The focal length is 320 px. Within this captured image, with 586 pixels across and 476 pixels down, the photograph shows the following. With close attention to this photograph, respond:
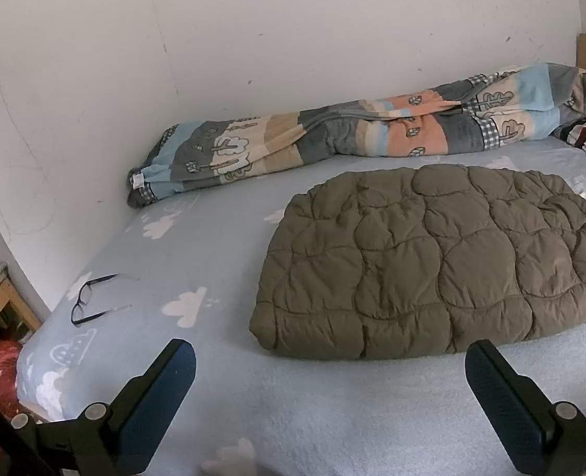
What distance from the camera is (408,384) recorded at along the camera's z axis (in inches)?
12.63

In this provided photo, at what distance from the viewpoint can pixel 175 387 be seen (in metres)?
0.093

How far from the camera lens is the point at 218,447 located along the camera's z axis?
318 mm

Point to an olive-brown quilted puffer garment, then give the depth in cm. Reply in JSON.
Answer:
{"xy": [443, 261], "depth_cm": 34.0}

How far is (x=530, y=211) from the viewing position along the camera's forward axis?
14.21 inches

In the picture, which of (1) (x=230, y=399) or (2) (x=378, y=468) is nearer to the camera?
(2) (x=378, y=468)

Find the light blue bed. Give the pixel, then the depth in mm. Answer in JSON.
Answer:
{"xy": [334, 411], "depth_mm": 321}

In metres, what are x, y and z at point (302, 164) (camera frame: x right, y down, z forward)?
(0.028, -0.225, 0.972)

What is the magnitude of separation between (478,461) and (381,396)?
0.453 feet

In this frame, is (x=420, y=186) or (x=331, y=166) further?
(x=331, y=166)

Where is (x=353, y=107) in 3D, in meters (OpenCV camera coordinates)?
(0.188, -0.423, 0.963)

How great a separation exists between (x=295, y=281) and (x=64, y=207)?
0.784m

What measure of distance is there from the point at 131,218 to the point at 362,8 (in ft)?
3.939

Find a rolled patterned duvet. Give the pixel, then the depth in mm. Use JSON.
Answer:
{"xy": [365, 131], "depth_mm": 881}

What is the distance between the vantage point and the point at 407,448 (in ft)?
0.871

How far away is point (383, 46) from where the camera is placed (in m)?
1.119

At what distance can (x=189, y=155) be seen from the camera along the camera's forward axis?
1.019m

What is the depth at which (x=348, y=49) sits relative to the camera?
1154mm

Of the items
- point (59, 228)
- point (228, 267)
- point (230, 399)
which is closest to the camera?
point (230, 399)

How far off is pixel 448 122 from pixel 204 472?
0.993 meters
